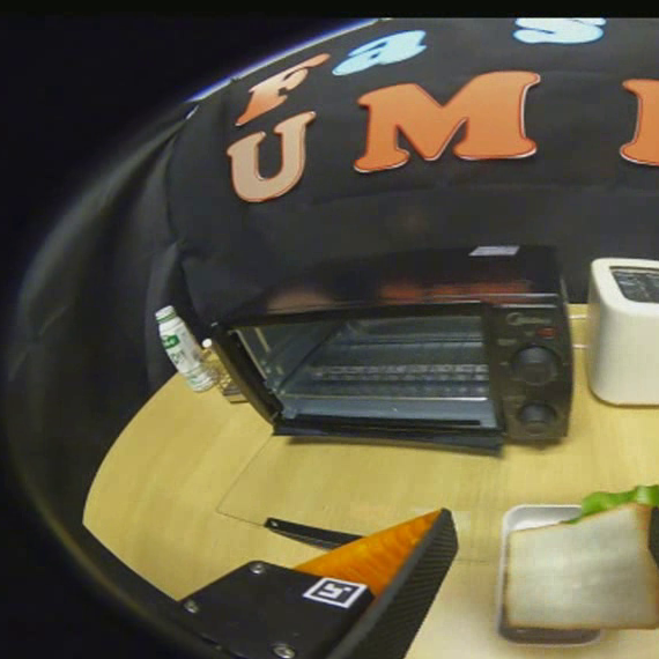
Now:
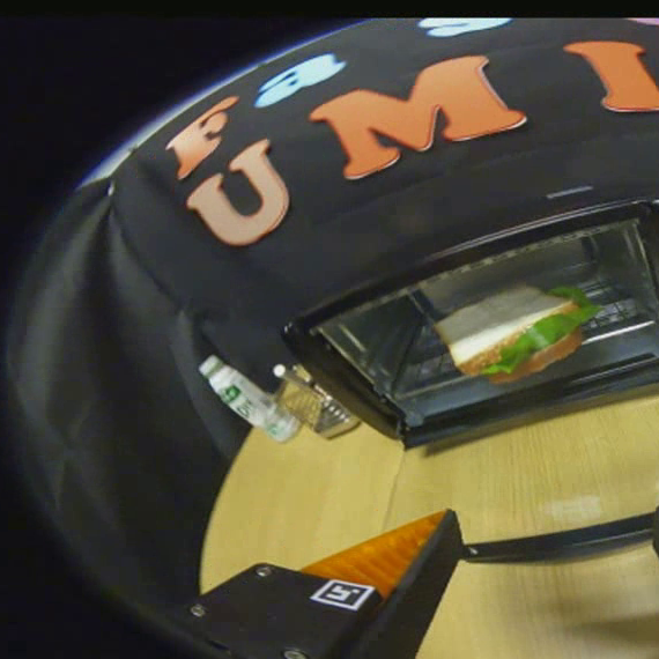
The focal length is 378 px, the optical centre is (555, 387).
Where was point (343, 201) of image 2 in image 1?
[344, 189]
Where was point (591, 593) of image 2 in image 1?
hidden
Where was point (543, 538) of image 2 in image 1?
[336, 533]
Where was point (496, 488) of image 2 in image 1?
[323, 485]
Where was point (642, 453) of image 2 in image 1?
[431, 499]
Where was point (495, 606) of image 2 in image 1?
hidden
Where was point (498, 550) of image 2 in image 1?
[305, 532]
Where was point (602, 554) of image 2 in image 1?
hidden
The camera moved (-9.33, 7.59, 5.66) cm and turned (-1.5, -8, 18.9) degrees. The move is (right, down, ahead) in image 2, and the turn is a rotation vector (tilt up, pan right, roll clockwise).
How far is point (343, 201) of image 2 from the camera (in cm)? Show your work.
Same point in image 1: (344, 189)
Lens distortion: too large to triangulate
Depth by eye ≈ 59.1 cm
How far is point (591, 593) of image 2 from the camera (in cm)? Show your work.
Same point in image 1: hidden, so can't triangulate
Depth by eye ≈ 21.1 cm
